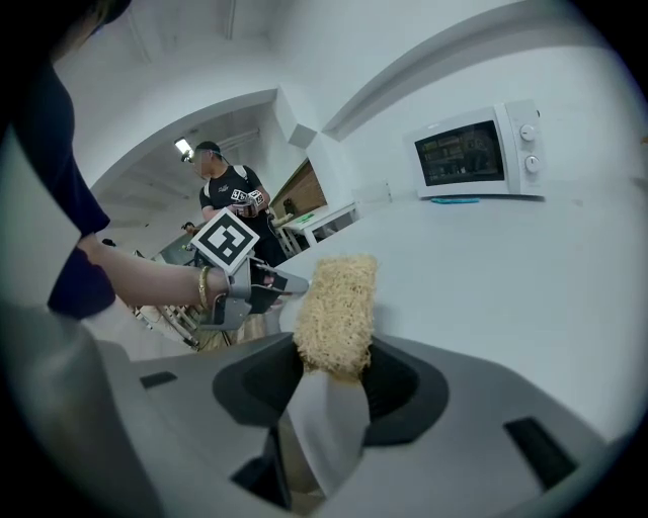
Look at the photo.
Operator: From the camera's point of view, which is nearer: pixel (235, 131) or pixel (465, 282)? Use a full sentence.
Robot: In this photo, of pixel (235, 131) and pixel (465, 282), the one closer to the camera is pixel (465, 282).
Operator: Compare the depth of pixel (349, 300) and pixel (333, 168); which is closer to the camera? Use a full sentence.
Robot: Of pixel (349, 300) and pixel (333, 168), the one in front from the camera's view is pixel (349, 300).
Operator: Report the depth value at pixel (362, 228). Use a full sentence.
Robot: Pixel (362, 228) is at a depth of 50.3 cm.
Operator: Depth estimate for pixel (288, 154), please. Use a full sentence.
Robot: Along the camera's viewing axis, pixel (288, 154) is 209.8 cm out.
